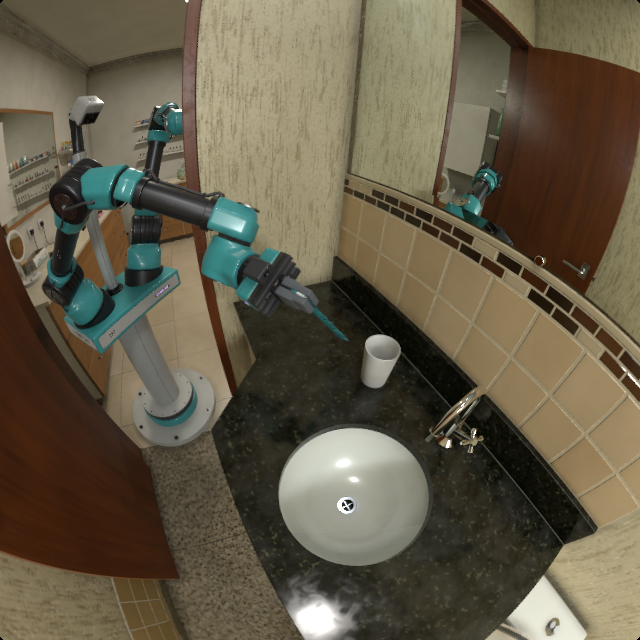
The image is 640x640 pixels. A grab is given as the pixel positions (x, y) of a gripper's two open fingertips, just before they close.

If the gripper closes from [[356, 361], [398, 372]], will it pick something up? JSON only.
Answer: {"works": true}

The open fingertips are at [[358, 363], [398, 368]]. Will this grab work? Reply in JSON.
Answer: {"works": true}

